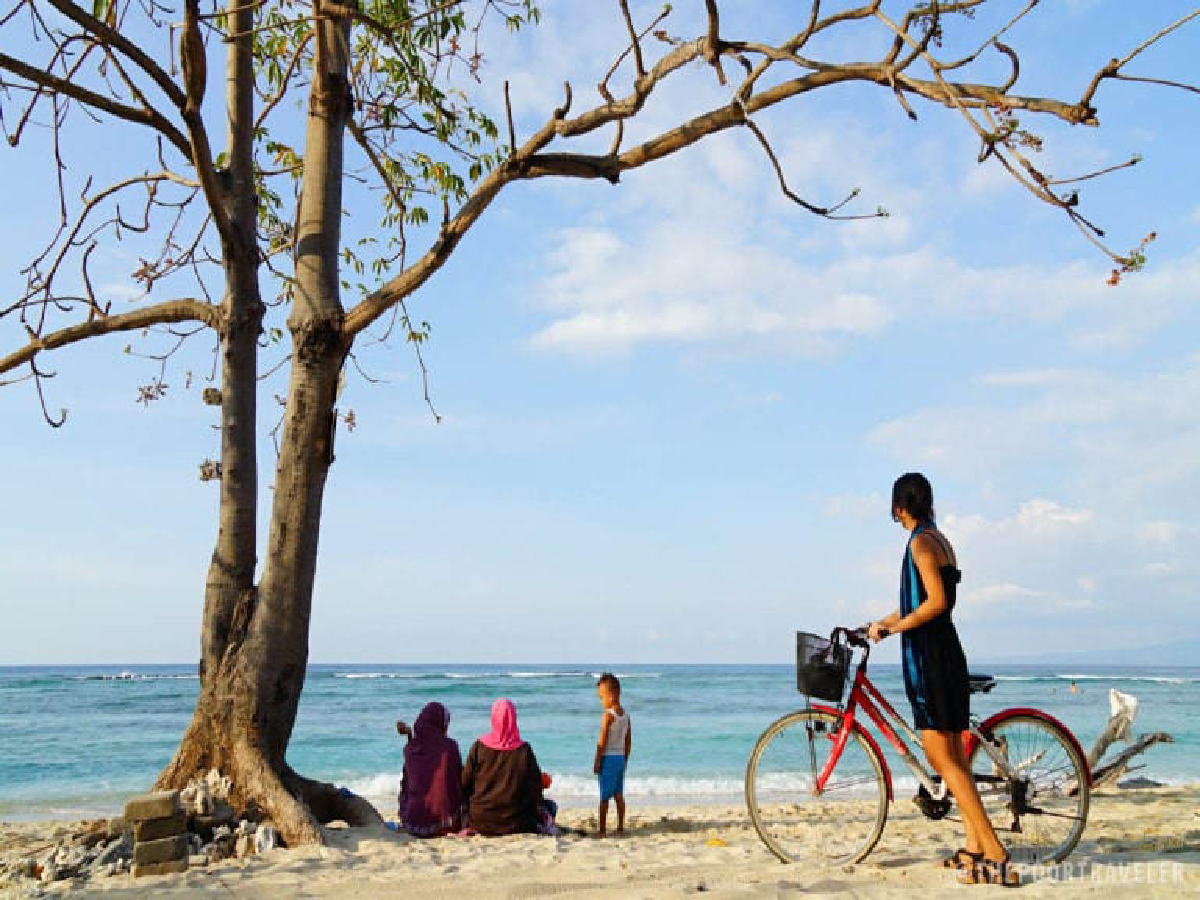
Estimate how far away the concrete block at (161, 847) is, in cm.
469.1
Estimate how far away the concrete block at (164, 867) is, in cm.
463.3
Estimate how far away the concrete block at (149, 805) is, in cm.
478.1
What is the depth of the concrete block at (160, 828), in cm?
473.4
